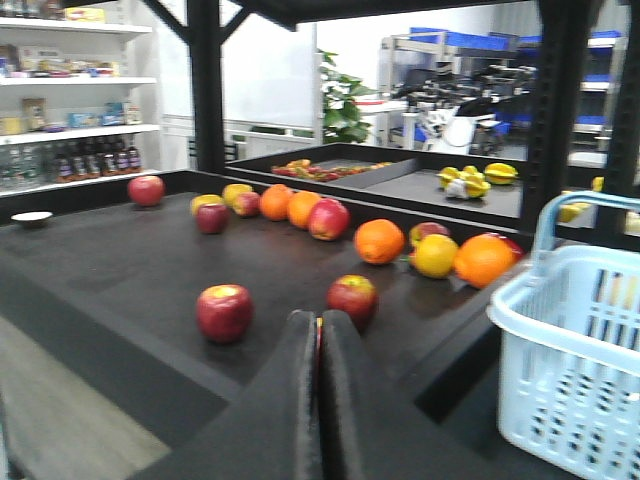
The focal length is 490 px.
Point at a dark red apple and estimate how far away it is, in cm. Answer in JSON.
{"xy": [145, 189], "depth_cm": 141.0}
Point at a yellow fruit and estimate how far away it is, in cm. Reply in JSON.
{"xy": [436, 249], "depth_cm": 90.1}
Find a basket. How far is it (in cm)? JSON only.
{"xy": [567, 315], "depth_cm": 65.5}
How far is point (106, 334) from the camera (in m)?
0.612
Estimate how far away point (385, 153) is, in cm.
211.9
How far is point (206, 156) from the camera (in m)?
1.635
